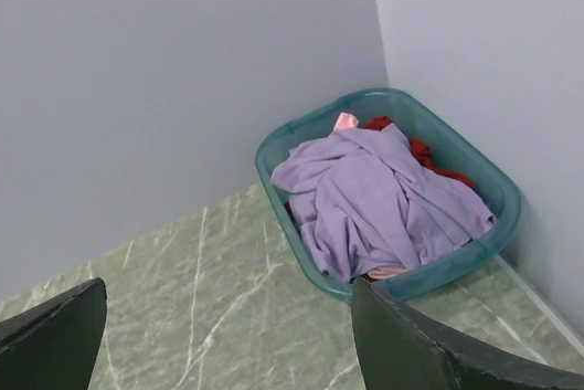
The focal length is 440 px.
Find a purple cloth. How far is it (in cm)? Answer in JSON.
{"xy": [371, 209], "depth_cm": 51.9}
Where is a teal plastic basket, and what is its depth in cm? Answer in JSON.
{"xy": [452, 154], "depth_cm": 55.8}
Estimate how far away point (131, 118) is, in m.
0.65
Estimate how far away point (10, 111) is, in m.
0.61
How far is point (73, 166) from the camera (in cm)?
68.5
